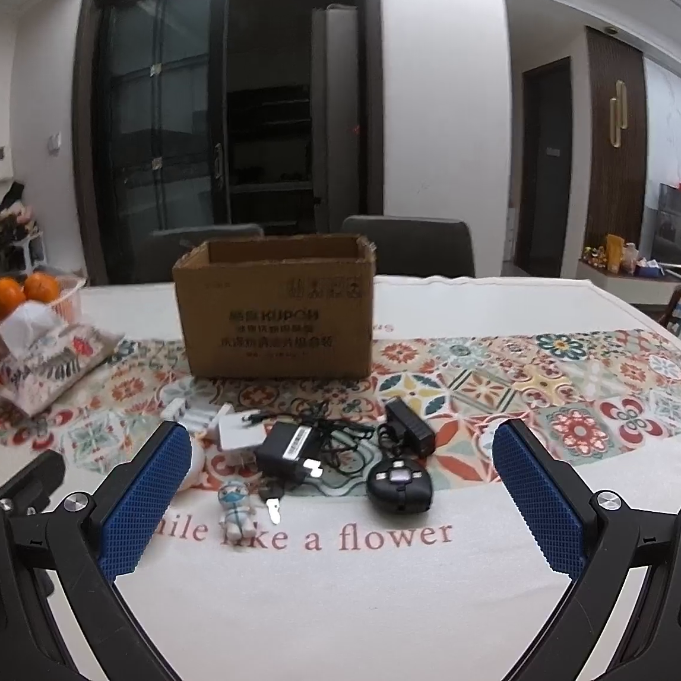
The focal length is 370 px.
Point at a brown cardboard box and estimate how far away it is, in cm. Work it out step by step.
Position in the image: (276, 307)
Opposite edges: (178, 306), (372, 306)
Span in pixels = 372 - 178 = 194 px
Real span ≈ 22.3 cm
Depth = focal length × real span / span in pixels = 370 × 22.3 / 194 = 42.5 cm
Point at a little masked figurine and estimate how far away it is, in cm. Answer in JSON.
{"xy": [237, 523], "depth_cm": 23.9}
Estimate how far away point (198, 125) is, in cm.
146.1
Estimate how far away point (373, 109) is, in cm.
135.4
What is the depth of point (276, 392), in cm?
42.3
